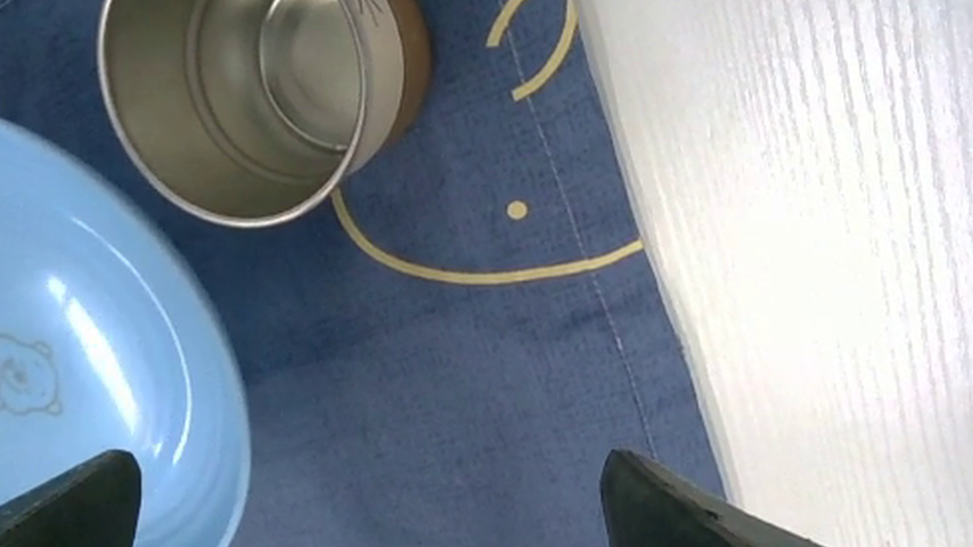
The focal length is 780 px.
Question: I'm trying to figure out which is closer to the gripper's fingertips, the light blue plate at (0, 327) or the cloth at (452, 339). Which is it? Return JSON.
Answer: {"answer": "cloth"}

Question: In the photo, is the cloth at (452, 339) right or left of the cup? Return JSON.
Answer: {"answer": "right"}

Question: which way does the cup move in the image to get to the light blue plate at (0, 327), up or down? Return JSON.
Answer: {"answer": "down"}

